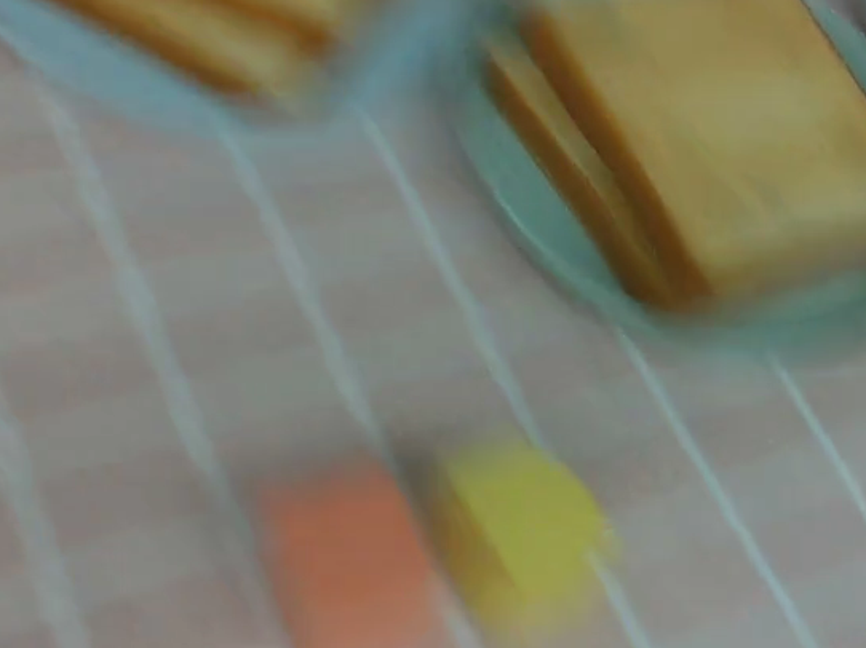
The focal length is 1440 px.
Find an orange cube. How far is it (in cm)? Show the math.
Pixel: (344, 546)
Edge pixels: (277, 602), (427, 552)
Apparent span = √((427 - 277)² + (602 - 552)²) = 158 px
True span ≈ 3.8 cm
Distance from the camera = focal length × true span / apparent span = 1440 × 3.8 / 158 = 34.6 cm
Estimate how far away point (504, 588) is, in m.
0.38
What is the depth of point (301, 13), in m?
0.47
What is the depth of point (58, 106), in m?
0.46
